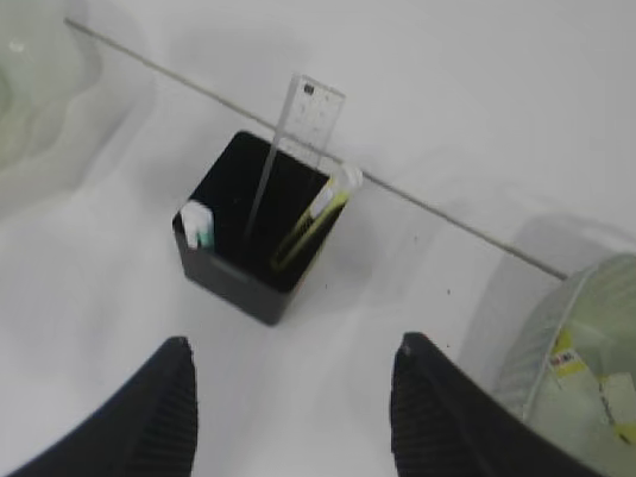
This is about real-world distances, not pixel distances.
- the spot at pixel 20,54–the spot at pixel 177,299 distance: 22.8 centimeters
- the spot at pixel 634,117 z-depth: 49.5 centimeters
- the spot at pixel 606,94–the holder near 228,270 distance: 36.8 centimeters
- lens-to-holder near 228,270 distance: 32.2 centimeters
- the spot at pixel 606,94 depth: 50.0 centimeters
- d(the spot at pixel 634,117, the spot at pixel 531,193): 12.0 centimeters
